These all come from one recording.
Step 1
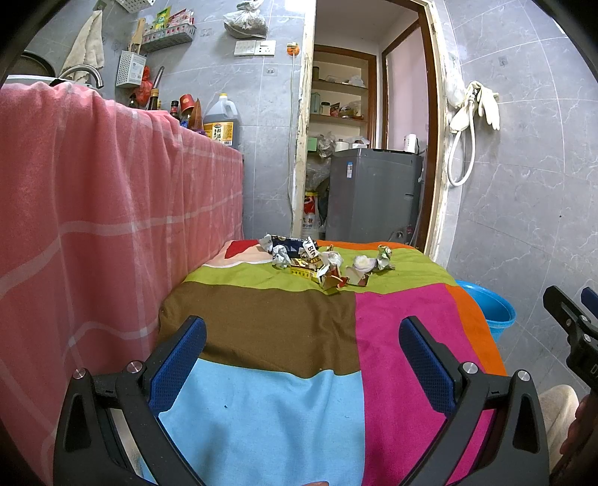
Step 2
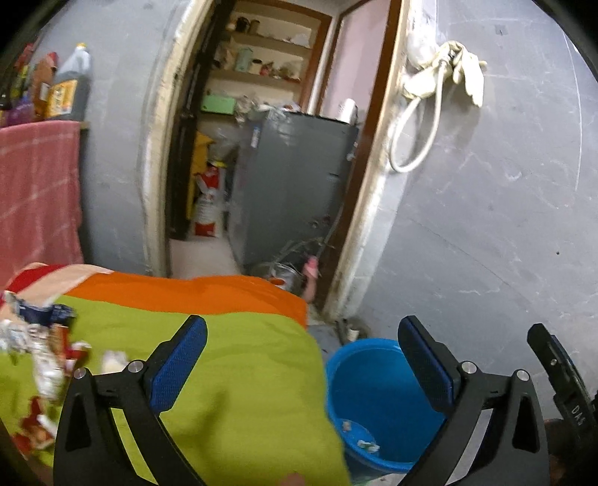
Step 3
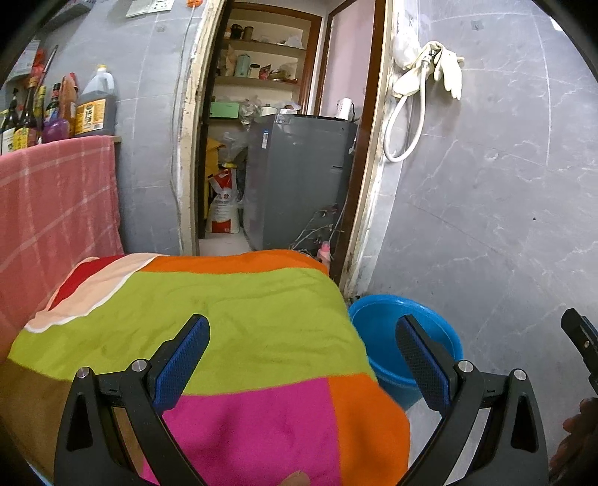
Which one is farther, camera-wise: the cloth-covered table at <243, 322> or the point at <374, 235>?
The point at <374, 235>.
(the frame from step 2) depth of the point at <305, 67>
About 149 cm.
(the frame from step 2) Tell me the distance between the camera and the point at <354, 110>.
About 99 cm.
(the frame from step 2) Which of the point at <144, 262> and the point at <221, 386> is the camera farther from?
The point at <144, 262>.
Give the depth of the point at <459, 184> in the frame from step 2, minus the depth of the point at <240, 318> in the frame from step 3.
28 cm.
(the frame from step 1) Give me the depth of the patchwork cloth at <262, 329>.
About 25 cm.
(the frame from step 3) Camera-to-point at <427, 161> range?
About 74 cm.
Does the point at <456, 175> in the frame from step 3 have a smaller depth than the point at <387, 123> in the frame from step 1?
Yes.
